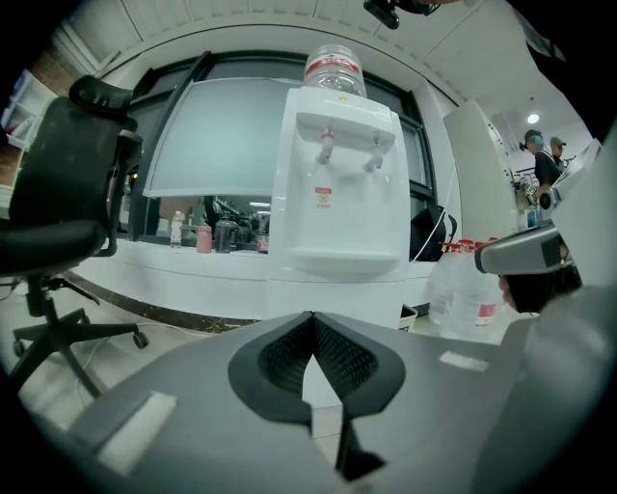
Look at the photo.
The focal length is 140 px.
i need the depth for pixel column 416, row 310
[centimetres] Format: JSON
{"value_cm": 78.7}
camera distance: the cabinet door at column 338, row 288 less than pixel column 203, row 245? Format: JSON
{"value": true}
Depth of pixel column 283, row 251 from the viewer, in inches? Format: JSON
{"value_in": 9.9}
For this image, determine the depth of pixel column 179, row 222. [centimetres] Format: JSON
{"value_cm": 69.6}
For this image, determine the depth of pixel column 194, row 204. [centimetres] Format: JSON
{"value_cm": 90.0}
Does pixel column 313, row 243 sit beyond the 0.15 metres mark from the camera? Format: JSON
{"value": true}
